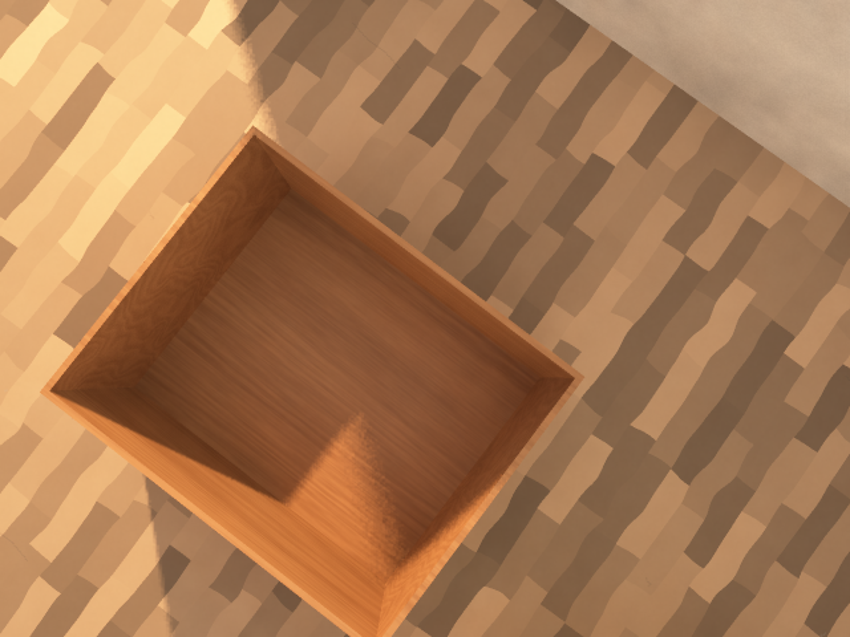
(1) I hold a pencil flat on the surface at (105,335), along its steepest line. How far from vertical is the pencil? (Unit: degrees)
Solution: 0°
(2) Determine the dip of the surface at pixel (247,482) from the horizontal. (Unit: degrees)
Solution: 89°
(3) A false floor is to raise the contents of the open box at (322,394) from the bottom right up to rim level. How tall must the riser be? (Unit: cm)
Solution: 7.9 cm
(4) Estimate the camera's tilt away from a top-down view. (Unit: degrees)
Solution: 4°
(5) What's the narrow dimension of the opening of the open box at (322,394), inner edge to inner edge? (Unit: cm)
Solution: 11.4 cm
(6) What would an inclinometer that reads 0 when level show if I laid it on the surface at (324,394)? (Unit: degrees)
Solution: 0°
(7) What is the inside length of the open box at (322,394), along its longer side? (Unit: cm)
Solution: 14.2 cm
